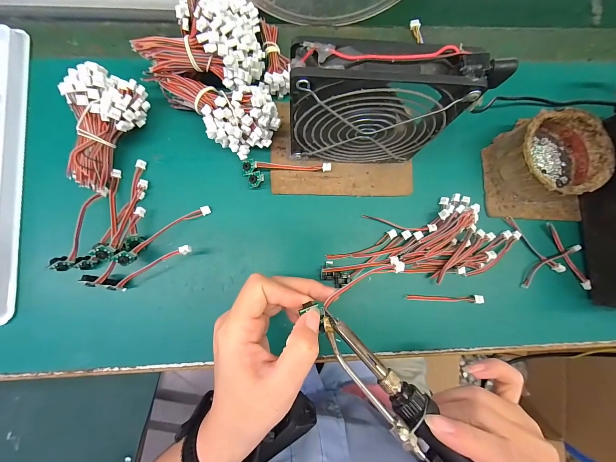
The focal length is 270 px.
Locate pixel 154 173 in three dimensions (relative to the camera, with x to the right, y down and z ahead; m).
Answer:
(-0.154, -0.058, 0.268)

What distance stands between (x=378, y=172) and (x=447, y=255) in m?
0.106

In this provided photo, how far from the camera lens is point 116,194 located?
25.8cm

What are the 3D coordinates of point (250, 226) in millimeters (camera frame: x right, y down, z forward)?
(-57, -5, 264)

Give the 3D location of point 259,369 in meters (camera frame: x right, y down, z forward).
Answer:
(-0.030, 0.085, 0.165)

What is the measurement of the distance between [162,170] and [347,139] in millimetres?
186

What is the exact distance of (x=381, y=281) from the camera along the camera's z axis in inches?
10.47

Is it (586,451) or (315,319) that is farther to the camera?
(586,451)

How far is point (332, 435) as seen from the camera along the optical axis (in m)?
0.242

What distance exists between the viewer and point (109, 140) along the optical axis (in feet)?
0.795

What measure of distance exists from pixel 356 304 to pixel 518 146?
21.5 cm

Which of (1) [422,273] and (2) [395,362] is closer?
(1) [422,273]

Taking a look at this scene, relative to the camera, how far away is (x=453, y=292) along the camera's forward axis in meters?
0.269

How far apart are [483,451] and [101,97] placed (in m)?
0.369

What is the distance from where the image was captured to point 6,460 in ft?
1.572

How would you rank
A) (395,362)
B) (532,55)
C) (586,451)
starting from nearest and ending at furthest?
(532,55) < (395,362) < (586,451)

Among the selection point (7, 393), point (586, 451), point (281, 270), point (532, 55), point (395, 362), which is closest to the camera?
point (281, 270)

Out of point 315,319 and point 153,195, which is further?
point 153,195

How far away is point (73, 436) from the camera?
497mm

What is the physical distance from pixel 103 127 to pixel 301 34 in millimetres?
223

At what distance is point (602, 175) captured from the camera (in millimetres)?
245

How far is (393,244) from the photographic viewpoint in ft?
0.881

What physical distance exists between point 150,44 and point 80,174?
12.7cm
